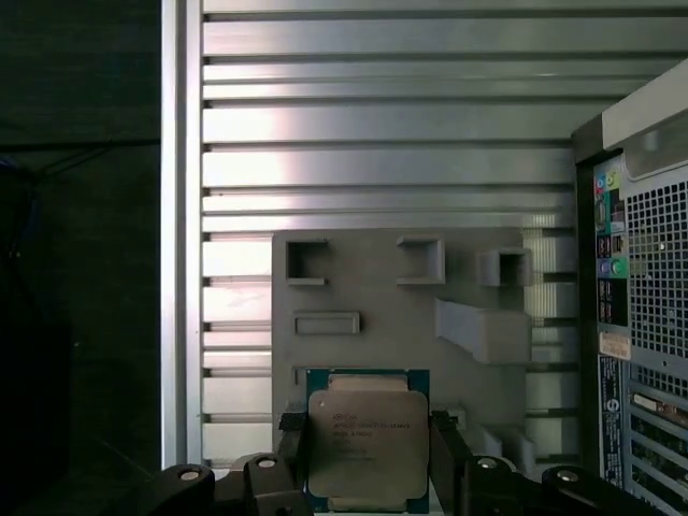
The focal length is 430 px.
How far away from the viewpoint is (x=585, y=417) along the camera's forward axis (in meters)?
0.359

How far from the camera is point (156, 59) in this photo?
1.248 meters

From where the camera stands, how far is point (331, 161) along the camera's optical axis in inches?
14.96

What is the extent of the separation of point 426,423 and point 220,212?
0.940 feet

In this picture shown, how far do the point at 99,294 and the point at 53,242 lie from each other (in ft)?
0.676

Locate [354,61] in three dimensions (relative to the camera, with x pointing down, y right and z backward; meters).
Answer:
(-0.181, 0.011, -0.383)

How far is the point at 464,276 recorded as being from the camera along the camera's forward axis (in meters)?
0.369

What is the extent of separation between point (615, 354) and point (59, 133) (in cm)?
145.8

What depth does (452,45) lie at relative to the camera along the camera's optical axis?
1.257 ft

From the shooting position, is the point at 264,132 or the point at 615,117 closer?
the point at 615,117

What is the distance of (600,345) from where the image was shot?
0.352 meters

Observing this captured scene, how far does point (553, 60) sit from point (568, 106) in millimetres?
44

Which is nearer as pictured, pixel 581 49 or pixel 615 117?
pixel 615 117

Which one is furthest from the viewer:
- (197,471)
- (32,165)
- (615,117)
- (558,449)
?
(32,165)

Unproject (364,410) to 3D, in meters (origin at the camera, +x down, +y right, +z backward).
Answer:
(0.052, 0.008, -0.151)

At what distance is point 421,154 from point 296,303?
0.565 ft

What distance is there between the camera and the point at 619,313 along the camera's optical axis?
328 millimetres

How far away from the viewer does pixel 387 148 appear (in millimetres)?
381

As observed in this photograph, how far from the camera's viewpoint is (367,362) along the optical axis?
0.366 metres

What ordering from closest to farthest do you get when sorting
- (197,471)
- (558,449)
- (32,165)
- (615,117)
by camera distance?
(197,471) < (615,117) < (558,449) < (32,165)

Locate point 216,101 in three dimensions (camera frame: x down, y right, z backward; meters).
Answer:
(-0.146, -0.113, -0.384)

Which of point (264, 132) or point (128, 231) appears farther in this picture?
point (128, 231)

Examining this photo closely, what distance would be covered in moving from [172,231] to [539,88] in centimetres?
35.2
